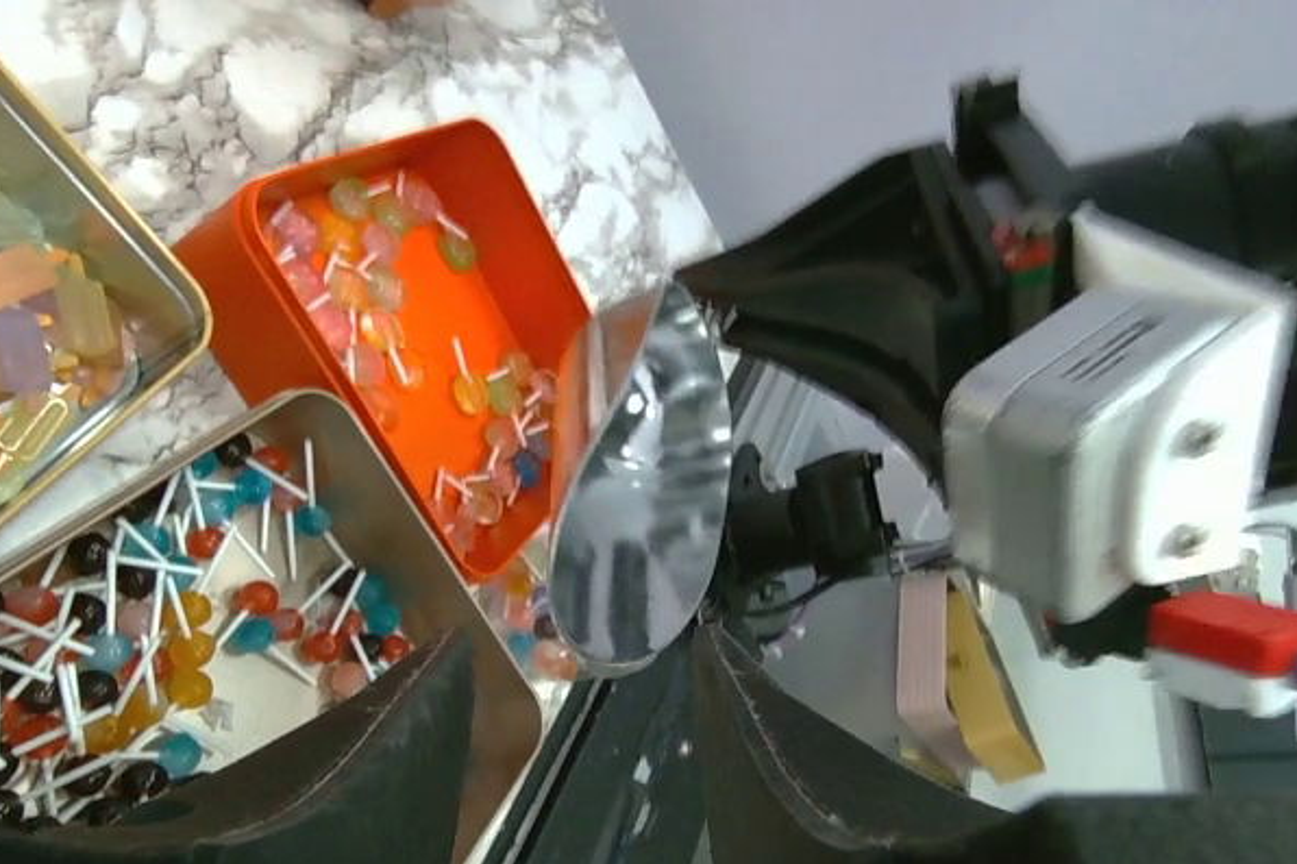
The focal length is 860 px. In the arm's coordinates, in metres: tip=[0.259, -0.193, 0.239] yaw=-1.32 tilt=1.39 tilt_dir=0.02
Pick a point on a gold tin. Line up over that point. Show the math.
Gold tin: pixel (42, 173)
Spot straight below the gripper: (87, 752)
Offset right in the image ≈ -0.066 m
Offset up in the image ≈ 0.175 m
Image right, in the arm's axes = (cos(yaw), sin(yaw)) = (cos(-1.32), sin(-1.32)) = (0.248, -0.969)
Image up, in the arm's axes = (-sin(yaw), cos(yaw)) = (0.969, 0.248)
Move = offset right · image right + offset up · image up = -0.066 · (0.248, -0.969) + 0.175 · (0.969, 0.248) = (0.153, 0.107) m
New position = tip + move = (0.259, -0.193) + (0.153, 0.107) = (0.412, -0.086) m
Length of the move = √(0.153² + 0.107²) = 0.187 m
Lined up to begin with (within 0.02 m)? 0.187 ≥ 0.02, so no
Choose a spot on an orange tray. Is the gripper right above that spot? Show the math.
Orange tray: pixel (521, 303)
Spot straight below the gripper: (87, 752)
Offset right in the image ≈ 0.168 m
Offset up in the image ≈ 0.273 m
Image right, in the arm's axes = (cos(yaw), sin(yaw)) = (cos(-1.32), sin(-1.32)) = (0.248, -0.969)
Image up, in the arm's axes = (-sin(yaw), cos(yaw)) = (0.969, 0.248)
Move = offset right · image right + offset up · image up = 0.168 · (0.248, -0.969) + 0.273 · (0.969, 0.248) = (0.306, -0.095) m
New position = tip + move = (0.259, -0.193) + (0.306, -0.095) = (0.565, -0.288) m
Length of the move = √(0.306² + (-0.095)²) = 0.320 m
Lined up (within 0.02 m)? 0.320 ≥ 0.02, so no
